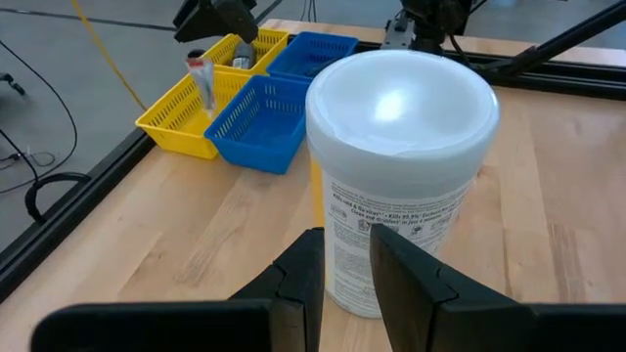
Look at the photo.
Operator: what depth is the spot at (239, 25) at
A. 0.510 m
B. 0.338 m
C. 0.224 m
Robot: B
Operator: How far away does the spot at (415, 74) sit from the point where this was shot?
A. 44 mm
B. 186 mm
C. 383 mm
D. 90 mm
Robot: B
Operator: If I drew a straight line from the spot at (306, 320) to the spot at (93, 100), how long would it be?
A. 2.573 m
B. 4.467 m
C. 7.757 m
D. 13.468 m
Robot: A
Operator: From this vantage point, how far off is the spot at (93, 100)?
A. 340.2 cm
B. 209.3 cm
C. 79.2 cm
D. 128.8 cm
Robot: B
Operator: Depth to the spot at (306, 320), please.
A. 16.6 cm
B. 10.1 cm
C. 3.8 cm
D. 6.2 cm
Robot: D
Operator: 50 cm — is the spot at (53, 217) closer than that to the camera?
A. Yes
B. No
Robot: A
